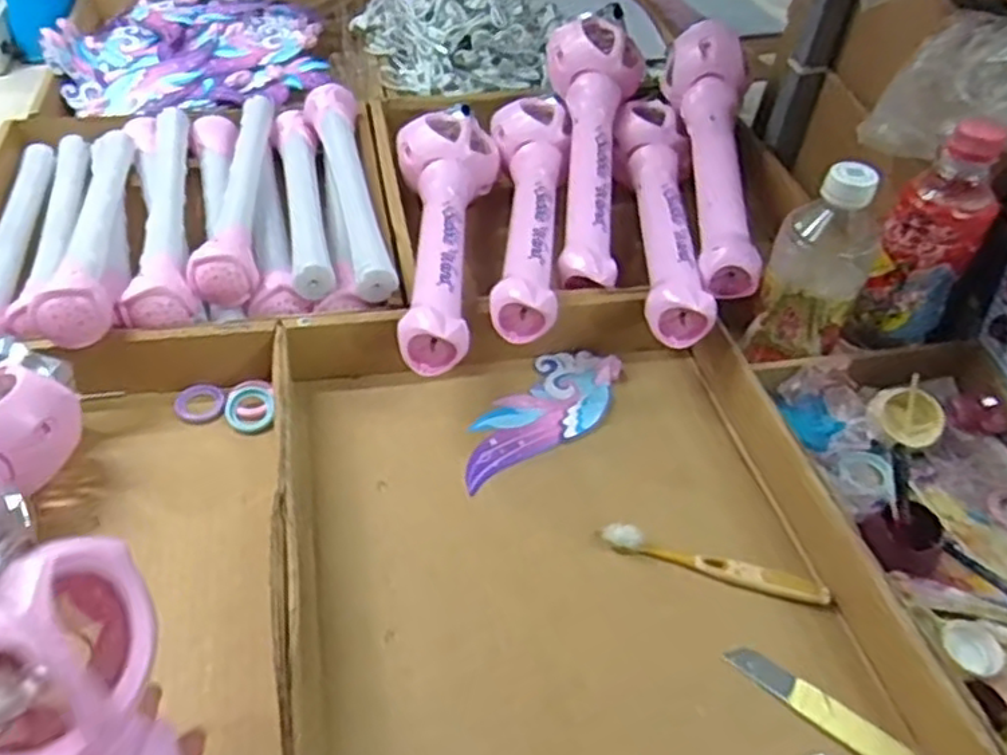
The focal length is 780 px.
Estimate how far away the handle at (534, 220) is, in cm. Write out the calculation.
Opposite edges: (529, 97), (529, 343)
True size across the line of sight ~ 22.0 cm
Apparent size = 343 - 97 = 246 px
Distance from the camera = focal length * true size / apparent size = 780 * 22.0 / 246 = 69.8 cm
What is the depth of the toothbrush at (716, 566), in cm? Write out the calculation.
Opposite edges: (600, 531), (832, 599)
True size across the line of sight ~ 15.6 cm
Apparent size = sqrt((832 - 600)**2 + (599 - 531)**2) = 242 px
Distance from the camera = focal length * true size / apparent size = 780 * 15.6 / 242 = 50.3 cm
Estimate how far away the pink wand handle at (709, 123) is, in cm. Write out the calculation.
Opposite edges: (700, 21), (721, 299)
True size across the line of sight ~ 24.9 cm
Apparent size = sqrt((721 - 700)**2 + (299 - 21)**2) = 279 px
Distance from the camera = focal length * true size / apparent size = 780 * 24.9 / 279 = 69.6 cm
